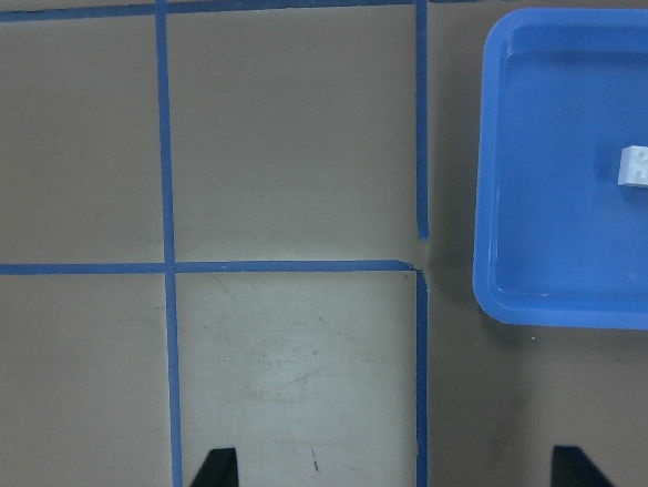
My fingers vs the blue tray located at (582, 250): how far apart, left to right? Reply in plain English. The side-to-side move that centers the gripper on the blue tray located at (582, 250) is 19.0 cm to the right.
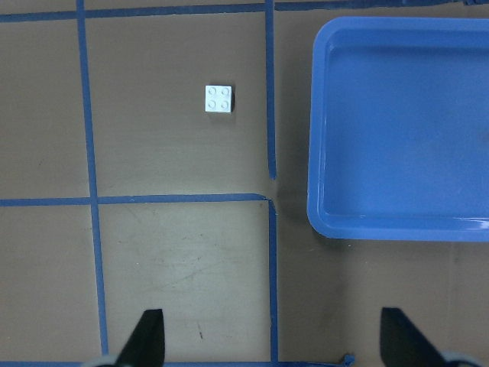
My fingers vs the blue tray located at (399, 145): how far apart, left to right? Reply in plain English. The side-to-side move that centers the gripper on the blue tray located at (399, 145) is 18.4 cm to the right.
